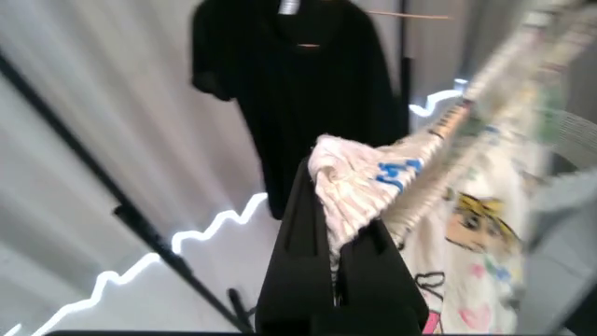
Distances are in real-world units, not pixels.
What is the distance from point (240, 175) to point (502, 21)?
1.401 m

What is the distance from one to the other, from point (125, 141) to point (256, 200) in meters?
0.553

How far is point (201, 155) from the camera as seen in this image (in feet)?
3.461

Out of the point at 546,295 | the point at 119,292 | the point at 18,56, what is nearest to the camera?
the point at 18,56

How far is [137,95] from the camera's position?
87.6 cm

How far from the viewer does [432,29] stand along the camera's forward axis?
4.434 feet

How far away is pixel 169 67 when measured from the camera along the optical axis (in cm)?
85.1

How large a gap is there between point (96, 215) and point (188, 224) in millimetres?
343

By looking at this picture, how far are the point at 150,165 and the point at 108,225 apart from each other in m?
0.260

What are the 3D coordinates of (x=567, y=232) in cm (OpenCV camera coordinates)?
(96.7, 21.8, 105.9)

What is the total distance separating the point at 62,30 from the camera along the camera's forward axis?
0.722m

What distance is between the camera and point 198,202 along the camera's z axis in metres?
1.192

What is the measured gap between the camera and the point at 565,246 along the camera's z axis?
103.0 cm

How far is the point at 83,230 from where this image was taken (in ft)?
3.324

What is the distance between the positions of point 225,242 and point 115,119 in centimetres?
67.2

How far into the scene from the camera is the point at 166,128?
3.162ft

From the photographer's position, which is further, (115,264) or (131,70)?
(115,264)

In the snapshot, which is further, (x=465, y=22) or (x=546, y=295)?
(x=465, y=22)

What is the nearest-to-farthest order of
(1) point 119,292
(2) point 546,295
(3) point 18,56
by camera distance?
(3) point 18,56 < (2) point 546,295 < (1) point 119,292

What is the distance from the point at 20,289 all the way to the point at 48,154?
0.560 meters

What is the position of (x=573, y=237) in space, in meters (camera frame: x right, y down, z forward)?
(0.972, 0.231, 1.043)

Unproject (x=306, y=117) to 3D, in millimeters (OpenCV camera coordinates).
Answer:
(24, -113, 639)

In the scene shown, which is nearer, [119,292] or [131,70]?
[131,70]
